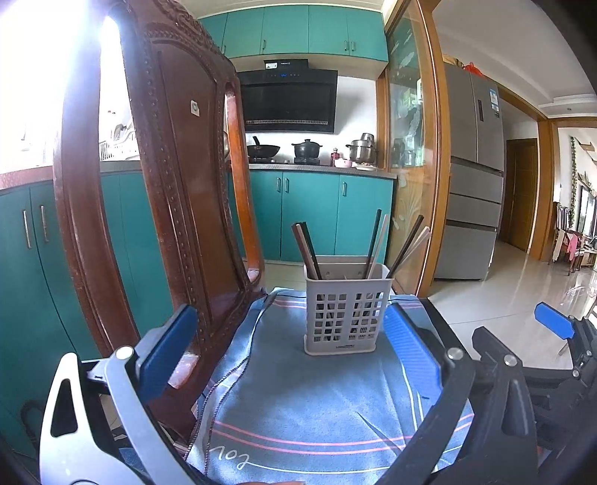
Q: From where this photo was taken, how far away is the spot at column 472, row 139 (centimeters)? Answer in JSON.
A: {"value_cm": 122}
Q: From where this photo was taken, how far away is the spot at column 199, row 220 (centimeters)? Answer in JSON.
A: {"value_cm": 29}
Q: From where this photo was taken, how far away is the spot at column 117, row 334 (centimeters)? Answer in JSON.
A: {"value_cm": 13}
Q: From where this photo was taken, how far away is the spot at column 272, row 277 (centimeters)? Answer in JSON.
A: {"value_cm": 162}
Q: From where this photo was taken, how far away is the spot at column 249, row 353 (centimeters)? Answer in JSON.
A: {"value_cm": 36}
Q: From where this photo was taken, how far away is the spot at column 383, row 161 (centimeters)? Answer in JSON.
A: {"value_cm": 186}
